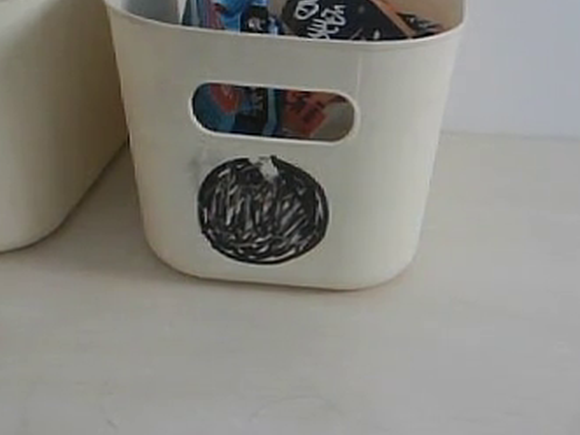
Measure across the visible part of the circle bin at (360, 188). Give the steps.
Actual size ≈ 15.6 cm
Edge pixels: (127, 109), (444, 109)
Size in pixels = 444 − 127 = 317 px
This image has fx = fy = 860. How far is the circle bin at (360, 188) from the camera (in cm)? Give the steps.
Depth = focal length × actual size ÷ size in pixels = 860 × 15.6 ÷ 317 = 42.3 cm
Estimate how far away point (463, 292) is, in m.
0.485
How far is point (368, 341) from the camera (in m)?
0.443
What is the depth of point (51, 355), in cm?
42.0
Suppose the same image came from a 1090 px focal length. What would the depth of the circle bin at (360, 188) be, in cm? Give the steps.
Depth = focal length × actual size ÷ size in pixels = 1090 × 15.6 ÷ 317 = 53.6 cm
